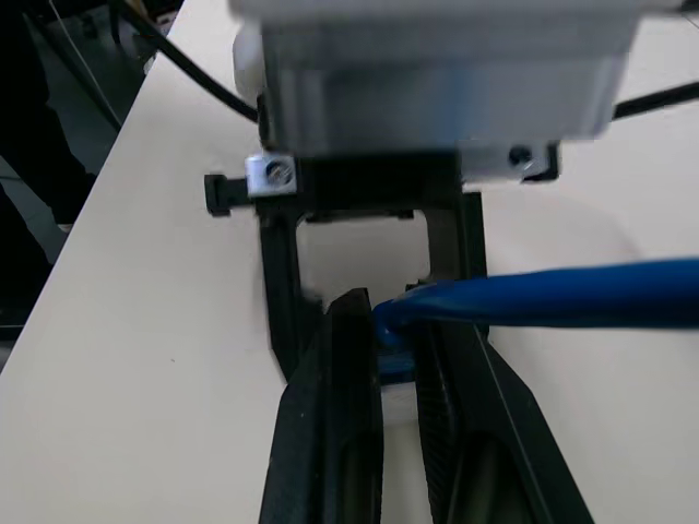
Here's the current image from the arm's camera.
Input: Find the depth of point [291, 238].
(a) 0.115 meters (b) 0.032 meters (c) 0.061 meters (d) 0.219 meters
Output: a
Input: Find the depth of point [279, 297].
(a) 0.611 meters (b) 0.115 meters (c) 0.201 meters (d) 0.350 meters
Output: b
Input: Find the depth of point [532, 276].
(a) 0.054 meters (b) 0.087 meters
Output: a
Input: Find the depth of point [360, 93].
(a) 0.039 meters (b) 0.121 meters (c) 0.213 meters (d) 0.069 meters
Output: d
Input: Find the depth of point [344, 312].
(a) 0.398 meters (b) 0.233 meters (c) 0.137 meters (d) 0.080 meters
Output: d
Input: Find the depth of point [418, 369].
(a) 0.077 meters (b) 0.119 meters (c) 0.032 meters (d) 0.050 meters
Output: a
